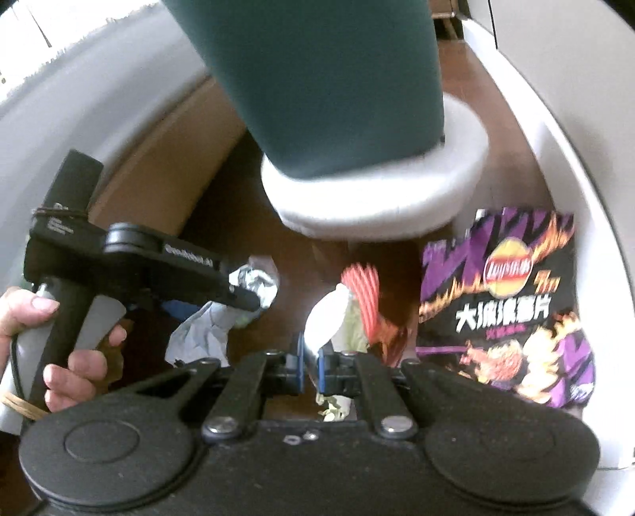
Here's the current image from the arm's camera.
From the lens, point column 557, row 297 is about 0.263 m away.
In this image, the depth of point column 435, row 109 is roughly 0.229 m.
The depth of point column 328, row 241 minus the depth of point column 547, row 300 comes out to 0.126 m.
Between point column 435, row 109 and point column 124, row 250, the distance is 0.274 m.
Point column 124, row 250 and point column 287, row 275 differ in depth, and the closer of them is point column 124, row 250.
